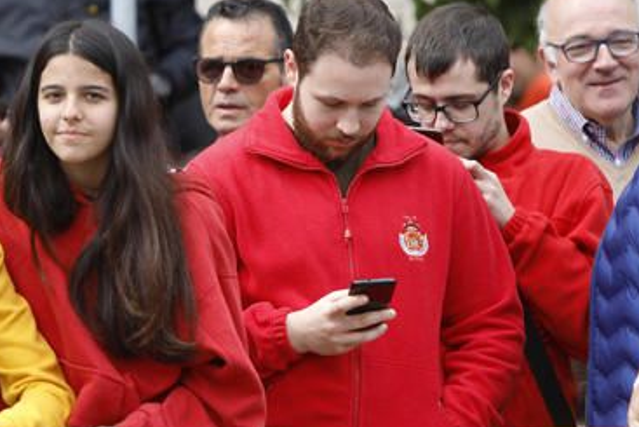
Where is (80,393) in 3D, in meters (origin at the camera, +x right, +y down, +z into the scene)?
(-0.47, 0.35, 10.07)

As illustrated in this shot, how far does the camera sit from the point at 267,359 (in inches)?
415

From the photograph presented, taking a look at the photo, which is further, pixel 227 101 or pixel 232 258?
pixel 227 101

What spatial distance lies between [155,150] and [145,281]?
37cm

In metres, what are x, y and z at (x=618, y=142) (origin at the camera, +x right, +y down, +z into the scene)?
(0.71, -0.17, 12.11)

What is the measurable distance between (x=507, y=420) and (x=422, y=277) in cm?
66

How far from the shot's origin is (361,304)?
33.1 ft

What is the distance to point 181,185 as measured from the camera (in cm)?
1033

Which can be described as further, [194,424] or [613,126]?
[613,126]

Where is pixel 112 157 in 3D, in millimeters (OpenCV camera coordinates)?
(-413, -111, 10165)

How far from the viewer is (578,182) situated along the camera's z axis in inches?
455

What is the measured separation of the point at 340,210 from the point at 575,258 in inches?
28.0

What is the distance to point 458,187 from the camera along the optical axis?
1091cm

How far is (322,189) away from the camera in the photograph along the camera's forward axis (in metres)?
10.8

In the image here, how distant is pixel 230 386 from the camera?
33.0ft

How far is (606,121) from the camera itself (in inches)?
471

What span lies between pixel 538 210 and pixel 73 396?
1.82 m

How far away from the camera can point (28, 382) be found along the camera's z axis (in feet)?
32.8

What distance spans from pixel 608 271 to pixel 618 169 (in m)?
1.45

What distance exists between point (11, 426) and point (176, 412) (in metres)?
0.39
